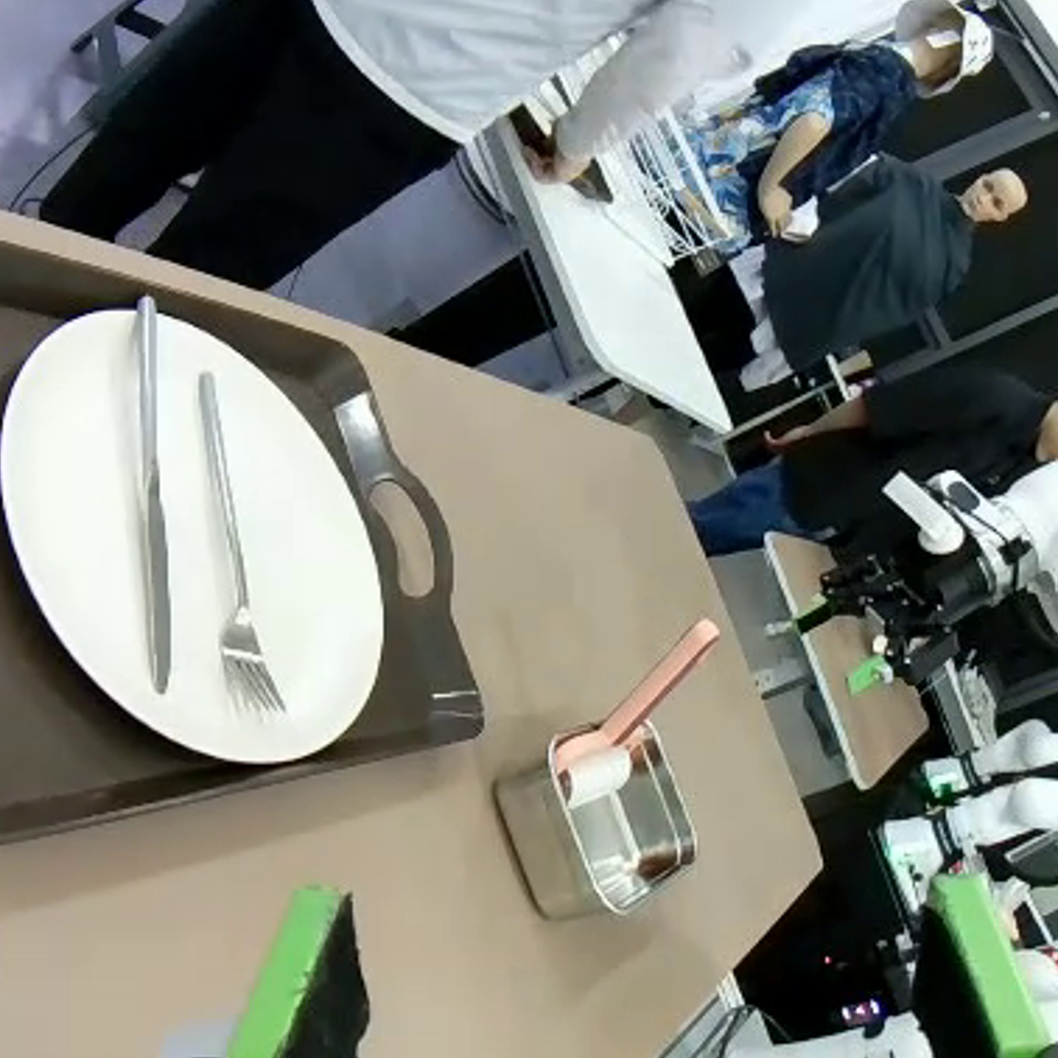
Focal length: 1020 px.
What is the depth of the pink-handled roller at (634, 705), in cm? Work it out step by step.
Actual size ≈ 14.2 cm
Edge pixels: (557, 775), (718, 632)
Size in the image = √((718 − 557)² + (775 − 632)²) = 215 px
Distance from the camera = focal length × actual size ÷ size in the image = 1020 × 14.2 ÷ 215 = 67.4 cm
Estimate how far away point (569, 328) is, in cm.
129.9
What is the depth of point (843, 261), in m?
2.734
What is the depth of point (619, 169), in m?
1.684
